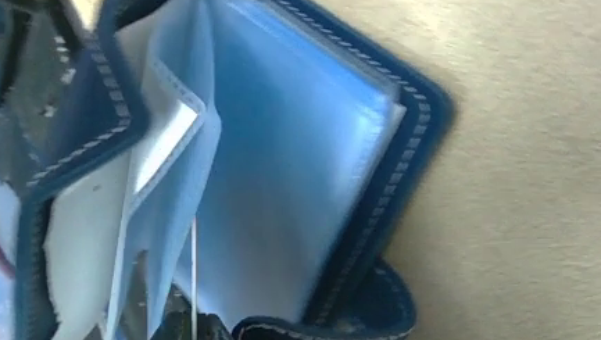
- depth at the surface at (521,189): 11.6 centimeters
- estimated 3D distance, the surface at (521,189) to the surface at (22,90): 23.7 centimeters
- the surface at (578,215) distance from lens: 11.0 centimeters
